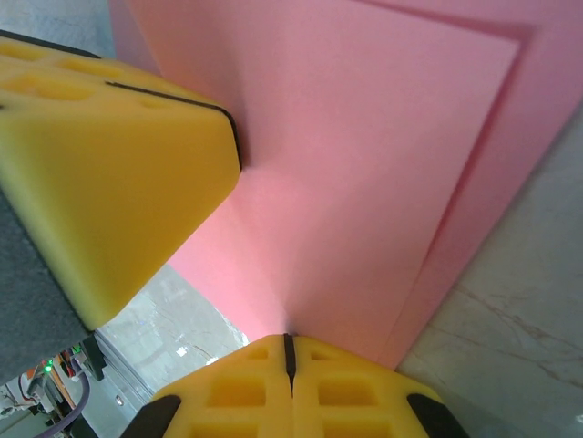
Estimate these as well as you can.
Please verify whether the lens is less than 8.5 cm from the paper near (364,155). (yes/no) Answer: Yes.
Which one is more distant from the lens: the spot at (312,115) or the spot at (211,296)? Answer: The spot at (211,296).
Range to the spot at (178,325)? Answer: 14.7 cm.
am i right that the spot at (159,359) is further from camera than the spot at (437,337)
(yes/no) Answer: Yes.
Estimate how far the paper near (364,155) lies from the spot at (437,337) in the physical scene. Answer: 3.4 cm.
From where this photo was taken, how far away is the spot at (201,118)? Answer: 6.2 cm.
